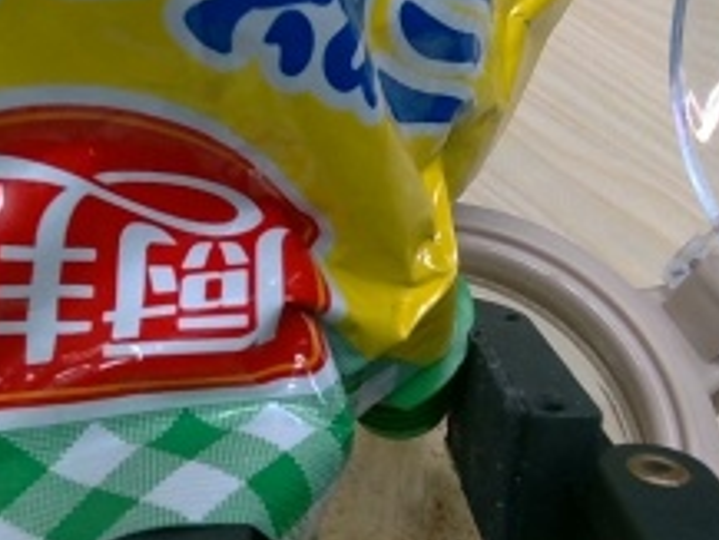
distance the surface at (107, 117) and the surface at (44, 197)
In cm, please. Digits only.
0.9

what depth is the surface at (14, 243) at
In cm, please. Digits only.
6.0

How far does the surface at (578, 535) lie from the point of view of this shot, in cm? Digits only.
7.4

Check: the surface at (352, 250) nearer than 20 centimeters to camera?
Yes.

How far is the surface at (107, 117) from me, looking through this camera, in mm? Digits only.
62

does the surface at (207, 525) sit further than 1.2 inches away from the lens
Yes.

